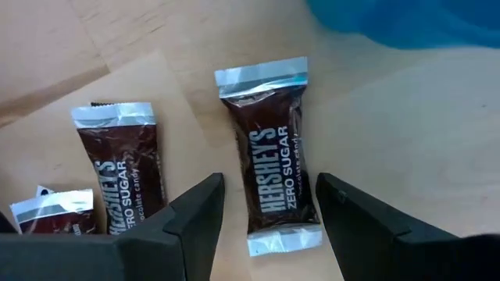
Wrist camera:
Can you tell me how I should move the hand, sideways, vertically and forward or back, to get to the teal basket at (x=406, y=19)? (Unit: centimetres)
right: 4.3 centimeters, then up: 6.6 centimeters, then back: 0.1 centimeters
